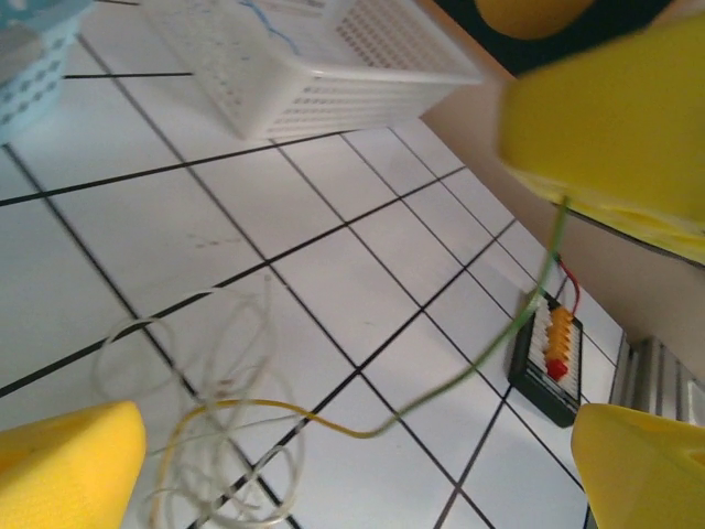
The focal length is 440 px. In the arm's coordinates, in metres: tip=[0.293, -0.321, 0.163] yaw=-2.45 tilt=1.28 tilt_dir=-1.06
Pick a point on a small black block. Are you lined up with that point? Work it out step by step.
Small black block: pixel (546, 354)
Going straight down, the gripper lands: below the image
Gap right in the image ≈ 0.284 m
Gap up in the image ≈ 0.182 m
Image right, in the arm's axes = (cos(yaw), sin(yaw)) = (cos(-2.45), sin(-2.45)) = (-0.770, -0.638)
Image up, in the arm's axes = (-sin(yaw), cos(yaw)) = (0.638, -0.770)
Move = gap right · image right + gap up · image up = 0.284 · (-0.770, -0.638) + 0.182 · (0.638, -0.770) = (-0.103, -0.321) m
Target = tip + move = (0.293, -0.321) + (-0.103, -0.321) = (0.190, -0.642) m
Distance to move = √((-0.103)² + (-0.321)²) = 0.337 m
Lined up (within 0.02 m)? 0.337 ≥ 0.02, so no
